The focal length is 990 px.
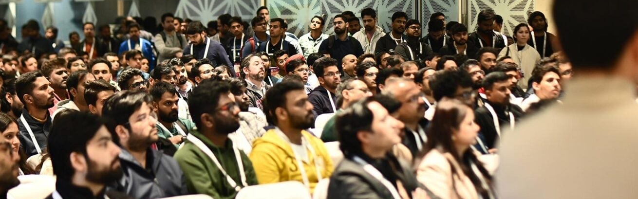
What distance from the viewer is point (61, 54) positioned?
12.5 m

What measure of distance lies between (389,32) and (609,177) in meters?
10.8

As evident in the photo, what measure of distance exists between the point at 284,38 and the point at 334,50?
2.10ft

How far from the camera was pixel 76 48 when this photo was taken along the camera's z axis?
15.8m

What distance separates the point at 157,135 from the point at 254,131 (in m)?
0.91

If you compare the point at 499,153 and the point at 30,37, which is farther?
the point at 30,37

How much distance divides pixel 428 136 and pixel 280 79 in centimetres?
595

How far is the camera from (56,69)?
27.6 feet

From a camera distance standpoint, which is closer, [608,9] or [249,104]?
[608,9]

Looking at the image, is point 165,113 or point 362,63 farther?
point 362,63

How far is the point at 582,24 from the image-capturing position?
1446 mm

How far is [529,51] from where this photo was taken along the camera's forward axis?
1124 cm

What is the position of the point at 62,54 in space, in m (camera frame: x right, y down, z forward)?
(-3.27, -0.58, 12.43)

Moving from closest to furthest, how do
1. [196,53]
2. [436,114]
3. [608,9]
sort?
[608,9] → [436,114] → [196,53]

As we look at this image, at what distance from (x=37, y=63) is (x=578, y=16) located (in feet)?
37.5

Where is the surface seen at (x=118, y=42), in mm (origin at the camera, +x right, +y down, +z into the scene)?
(-3175, -911, 15493)

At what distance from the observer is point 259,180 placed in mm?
4611

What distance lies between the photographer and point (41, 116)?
21.7ft

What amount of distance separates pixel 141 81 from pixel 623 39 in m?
6.23

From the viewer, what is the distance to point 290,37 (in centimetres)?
1179

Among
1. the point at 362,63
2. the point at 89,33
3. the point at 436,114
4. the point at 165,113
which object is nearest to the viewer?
the point at 436,114

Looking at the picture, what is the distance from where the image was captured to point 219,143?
4666 mm

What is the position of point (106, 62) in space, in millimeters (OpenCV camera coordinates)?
(-1938, -343, 8929)
